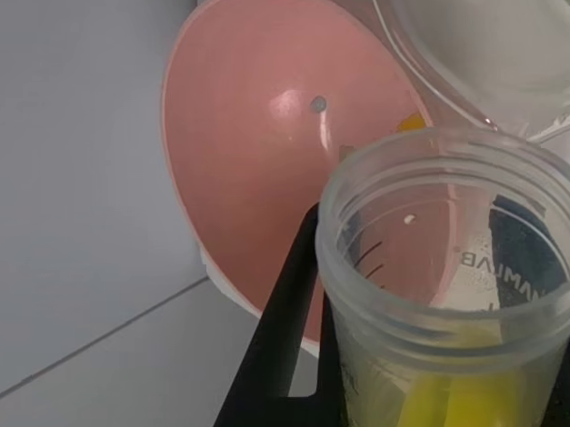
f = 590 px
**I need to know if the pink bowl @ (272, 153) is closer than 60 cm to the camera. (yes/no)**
yes

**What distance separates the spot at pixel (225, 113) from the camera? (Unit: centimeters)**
28.3 cm

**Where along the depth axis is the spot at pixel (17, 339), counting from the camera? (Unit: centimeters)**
34.8 cm

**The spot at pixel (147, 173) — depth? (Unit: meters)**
0.369 m

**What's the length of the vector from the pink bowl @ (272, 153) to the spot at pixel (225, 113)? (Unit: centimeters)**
3.0 cm

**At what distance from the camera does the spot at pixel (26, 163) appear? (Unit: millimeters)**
308 mm

